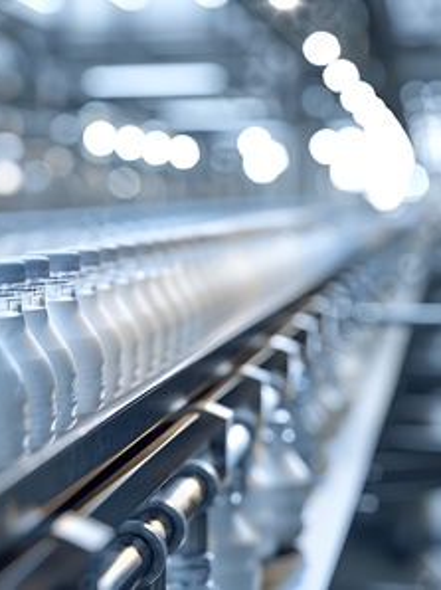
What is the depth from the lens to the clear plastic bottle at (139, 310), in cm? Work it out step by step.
Edges: (121, 244), (156, 372)
Real size across the line of sight ~ 13.4 cm
Size in pixels = sqrt((156 - 121)**2 + (372 - 244)**2) = 133 px
Focal length ~ 1260 px
Distance from the camera = focal length * real size / size in pixels = 1260 * 13.4 / 133 = 126.9 cm
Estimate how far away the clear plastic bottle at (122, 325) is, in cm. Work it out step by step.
Edges: (103, 247), (134, 384)
Real size across the line of sight ~ 13.2 cm
Size in pixels = sqrt((134 - 103)**2 + (384 - 247)**2) = 140 px
Distance from the camera = focal length * real size / size in pixels = 1260 * 13.2 / 140 = 118.8 cm
